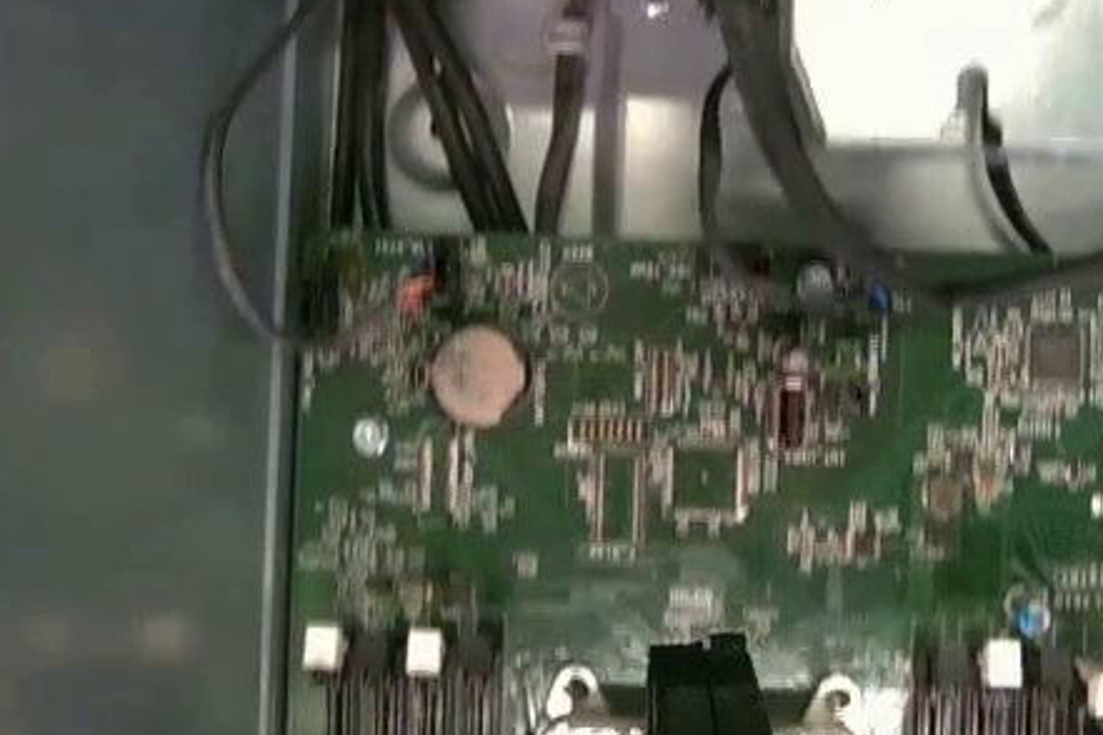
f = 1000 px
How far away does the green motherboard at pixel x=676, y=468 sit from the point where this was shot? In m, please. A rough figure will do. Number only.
0.21
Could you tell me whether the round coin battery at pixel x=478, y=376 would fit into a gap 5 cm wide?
Yes
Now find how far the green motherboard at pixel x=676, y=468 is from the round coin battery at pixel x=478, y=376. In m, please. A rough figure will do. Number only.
0.05
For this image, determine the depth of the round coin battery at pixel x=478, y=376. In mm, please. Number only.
208
